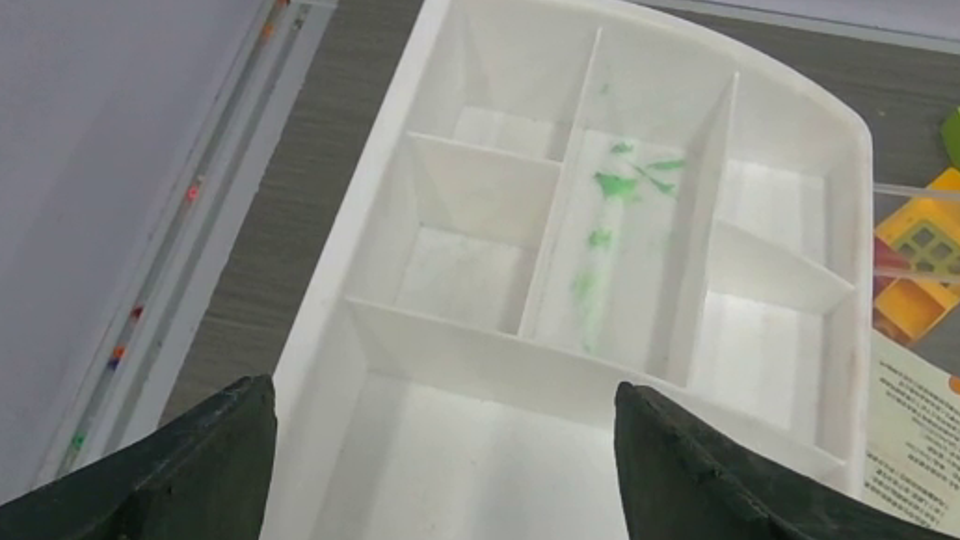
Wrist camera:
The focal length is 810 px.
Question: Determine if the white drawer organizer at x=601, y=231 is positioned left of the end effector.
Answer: no

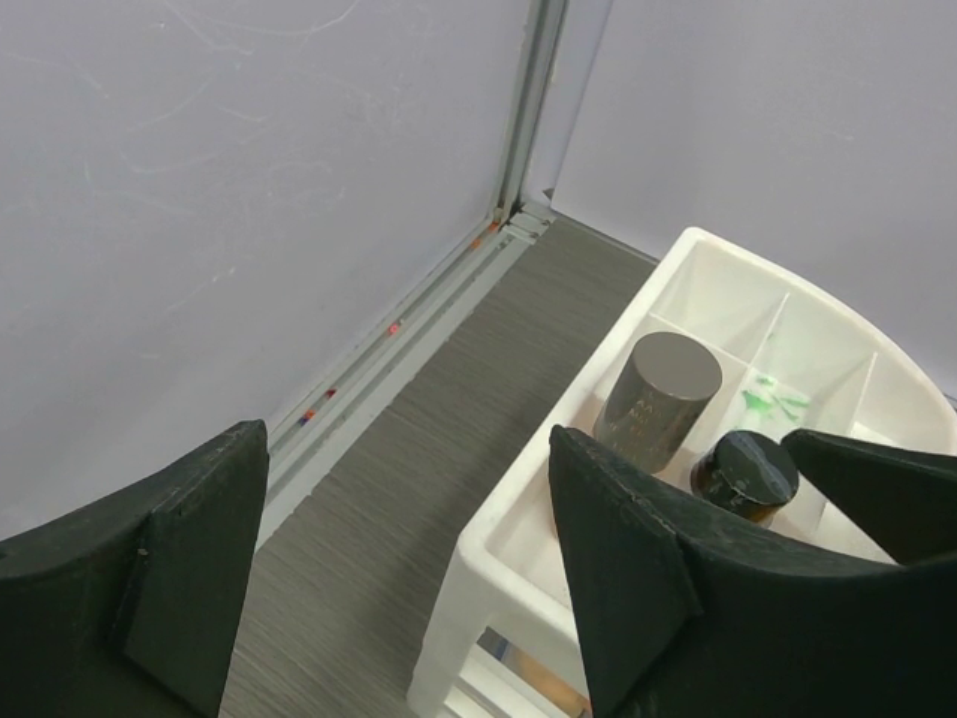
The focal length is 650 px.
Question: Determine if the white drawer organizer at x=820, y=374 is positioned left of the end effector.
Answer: no

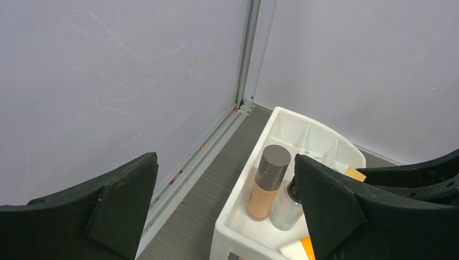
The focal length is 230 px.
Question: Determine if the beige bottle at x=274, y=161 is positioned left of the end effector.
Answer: no

